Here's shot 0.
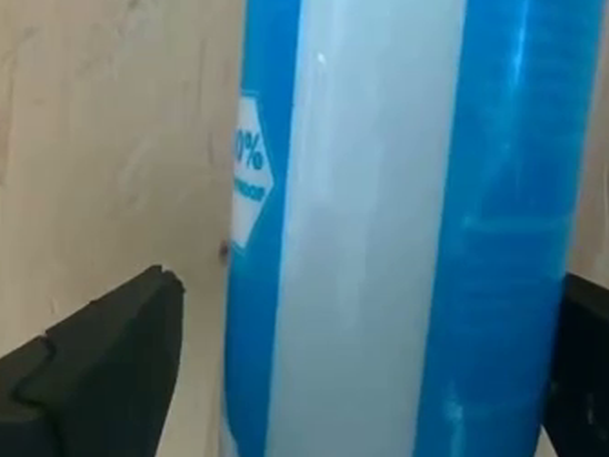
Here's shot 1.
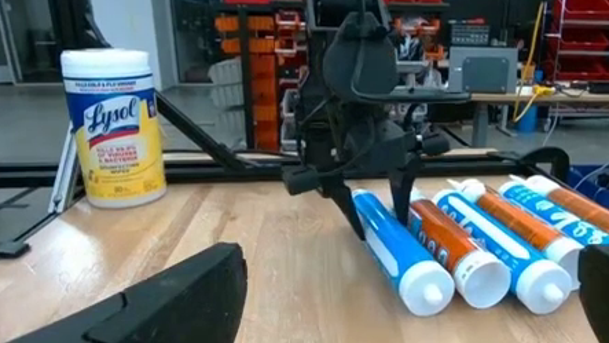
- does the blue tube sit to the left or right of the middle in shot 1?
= right
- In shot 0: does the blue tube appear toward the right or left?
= right
